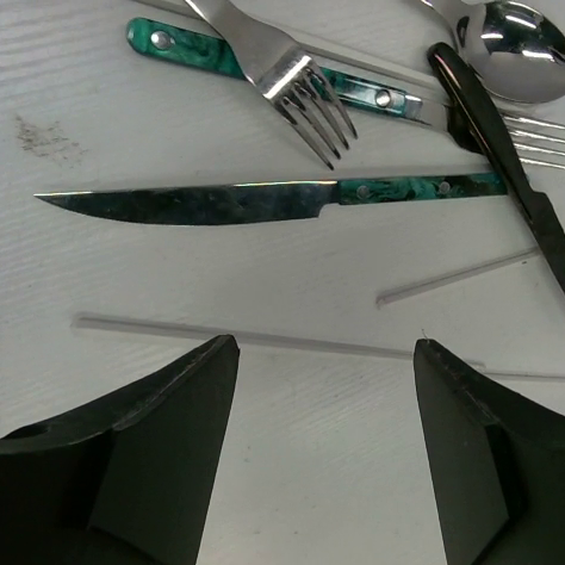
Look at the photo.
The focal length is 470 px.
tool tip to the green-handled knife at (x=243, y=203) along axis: 3 inches.
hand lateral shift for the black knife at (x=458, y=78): Right: 2 inches.
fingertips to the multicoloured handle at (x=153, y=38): 5 inches.
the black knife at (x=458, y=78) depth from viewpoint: 8 inches.
